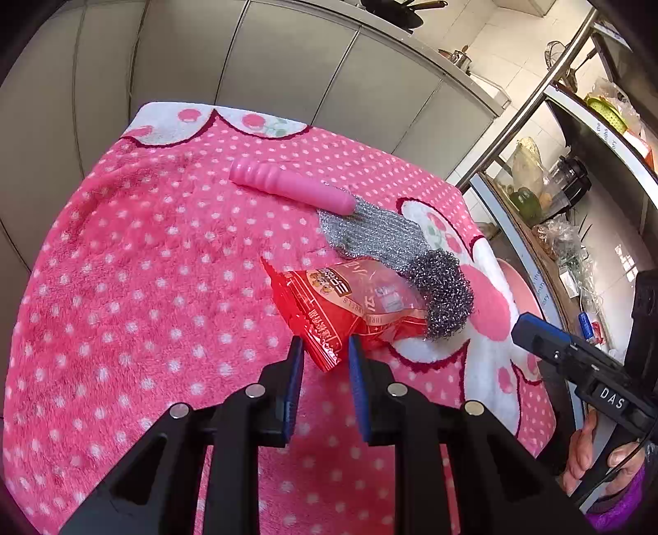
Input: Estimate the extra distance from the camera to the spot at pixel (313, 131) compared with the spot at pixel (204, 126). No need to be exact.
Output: 7cm
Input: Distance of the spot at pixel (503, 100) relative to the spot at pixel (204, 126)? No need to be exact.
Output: 129cm
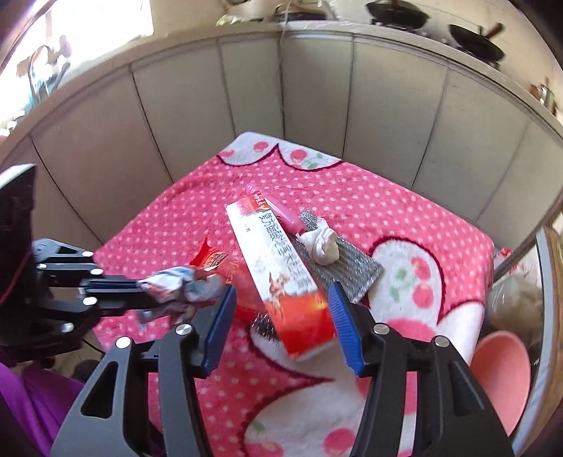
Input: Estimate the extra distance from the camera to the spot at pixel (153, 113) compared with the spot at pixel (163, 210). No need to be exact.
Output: 22cm
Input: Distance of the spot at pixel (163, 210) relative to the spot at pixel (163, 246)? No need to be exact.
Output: 7cm
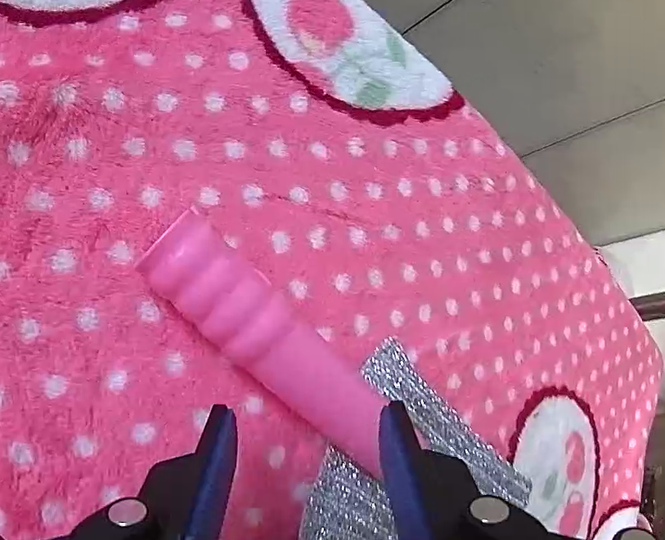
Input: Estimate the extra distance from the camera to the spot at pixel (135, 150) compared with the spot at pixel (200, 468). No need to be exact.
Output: 5cm
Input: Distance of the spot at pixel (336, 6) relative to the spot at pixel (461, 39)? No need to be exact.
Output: 80cm
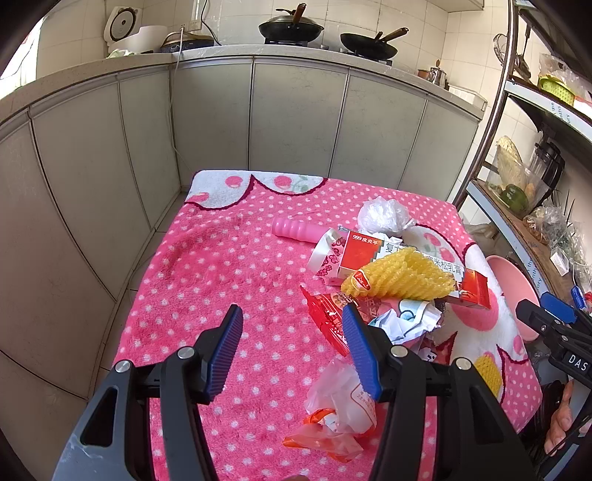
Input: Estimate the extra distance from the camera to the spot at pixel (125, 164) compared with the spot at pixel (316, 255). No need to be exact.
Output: 35cm
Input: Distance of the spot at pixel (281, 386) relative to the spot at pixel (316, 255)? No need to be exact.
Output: 13cm
